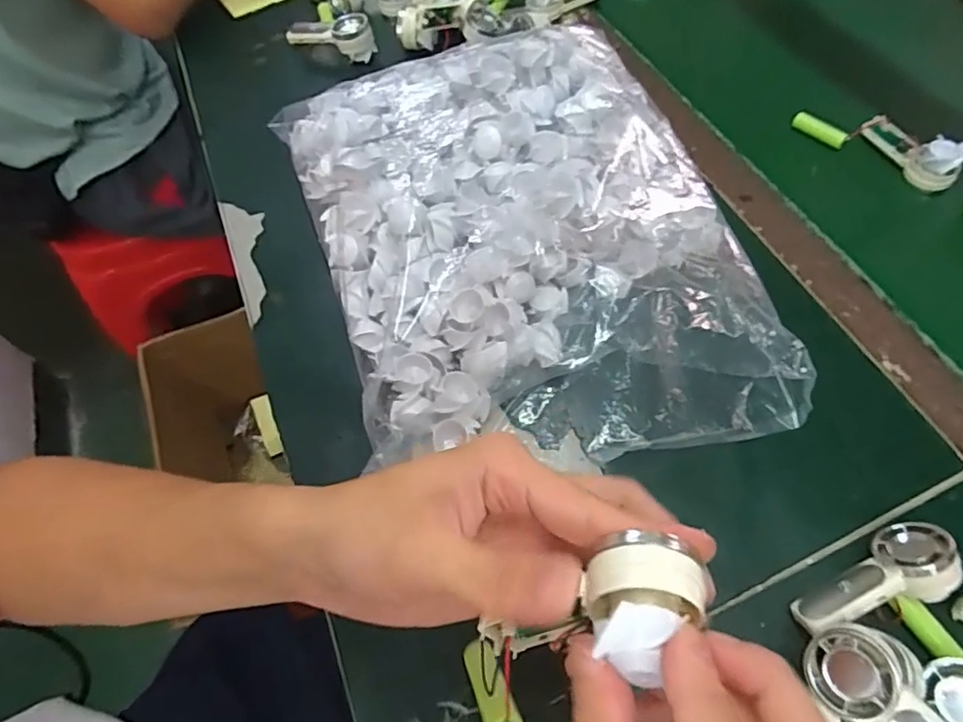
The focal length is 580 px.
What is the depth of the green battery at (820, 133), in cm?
54.4
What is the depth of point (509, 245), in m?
0.393
